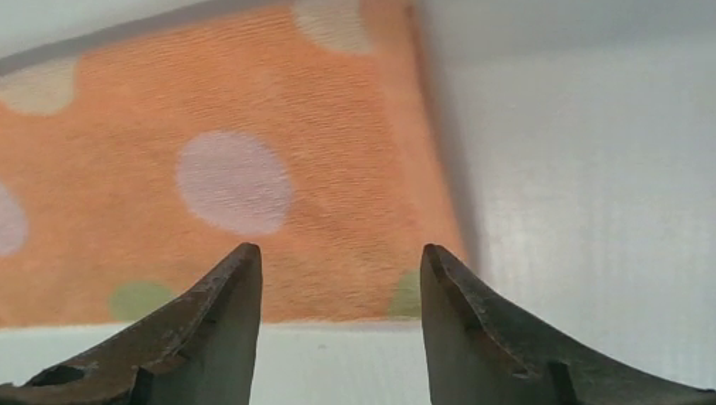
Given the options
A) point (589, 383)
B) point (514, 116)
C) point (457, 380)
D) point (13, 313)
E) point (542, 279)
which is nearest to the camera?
point (589, 383)

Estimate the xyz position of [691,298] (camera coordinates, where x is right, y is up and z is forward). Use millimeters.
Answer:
(108, -31, 199)

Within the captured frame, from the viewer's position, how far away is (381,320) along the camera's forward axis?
0.240 metres

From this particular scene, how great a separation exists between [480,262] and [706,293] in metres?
0.071

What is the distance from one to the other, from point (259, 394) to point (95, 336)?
0.088 m

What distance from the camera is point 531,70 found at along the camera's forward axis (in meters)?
0.183

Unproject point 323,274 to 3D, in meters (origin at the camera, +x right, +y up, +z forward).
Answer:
(-0.013, -0.027, 0.235)

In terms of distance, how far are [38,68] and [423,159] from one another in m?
0.160

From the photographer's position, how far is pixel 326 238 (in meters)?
0.226

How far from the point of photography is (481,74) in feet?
0.618

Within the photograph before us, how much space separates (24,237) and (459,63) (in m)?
0.212

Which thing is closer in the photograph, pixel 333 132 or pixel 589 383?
pixel 589 383

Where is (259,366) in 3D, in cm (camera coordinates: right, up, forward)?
(-4.4, -7.3, 27.6)

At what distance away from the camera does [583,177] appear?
19.2 centimetres

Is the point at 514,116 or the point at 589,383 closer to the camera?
the point at 589,383

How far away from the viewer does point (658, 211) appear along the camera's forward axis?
0.190 meters

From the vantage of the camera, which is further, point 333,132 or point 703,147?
point 333,132

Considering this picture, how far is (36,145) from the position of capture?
0.249m

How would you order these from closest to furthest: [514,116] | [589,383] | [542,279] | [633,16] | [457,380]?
[589,383] < [457,380] < [633,16] < [514,116] < [542,279]

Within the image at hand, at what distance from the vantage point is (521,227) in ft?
0.678

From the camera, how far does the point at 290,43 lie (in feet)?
0.639

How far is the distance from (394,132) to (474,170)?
30 mm

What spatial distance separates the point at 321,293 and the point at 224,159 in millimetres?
64
